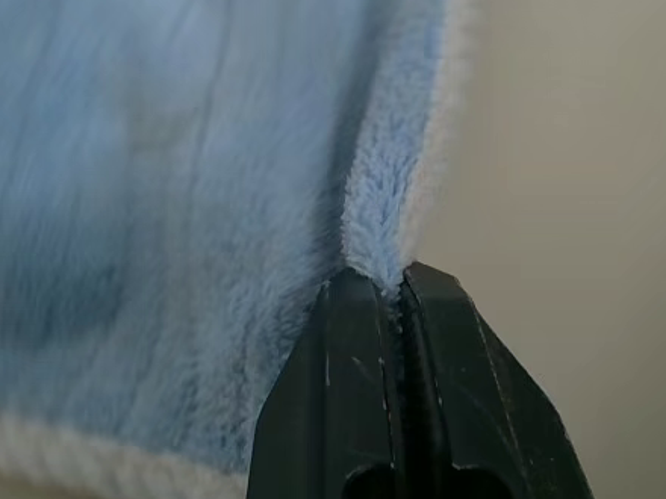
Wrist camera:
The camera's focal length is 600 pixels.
depth of the spot at pixel 297,179:
9.8 centimeters.
the spot at pixel 320,242 camera range:
9.1 centimeters.
the spot at pixel 392,469 distance to camera:
5.9 centimeters.
the spot at pixel 226,132 z-depth:
10.9 centimeters.
the spot at pixel 507,371-the spot at pixel 141,368 closer to camera:
The spot at pixel 507,371.
